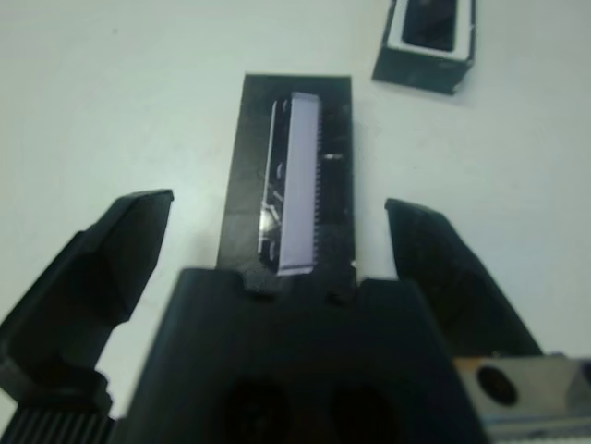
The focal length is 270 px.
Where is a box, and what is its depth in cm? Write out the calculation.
Location: (286, 238)
Endpoints: (228, 184), (352, 187)
Span in the image = sqrt((352 - 228)^2 + (187 - 184)^2) = 124 px
Real span ≈ 5.4 cm
Depth = focal length * real span / span in the image = 270 * 5.4 / 124 = 11.8 cm
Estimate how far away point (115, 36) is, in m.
0.200
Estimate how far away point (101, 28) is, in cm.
20.5
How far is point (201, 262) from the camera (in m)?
0.138
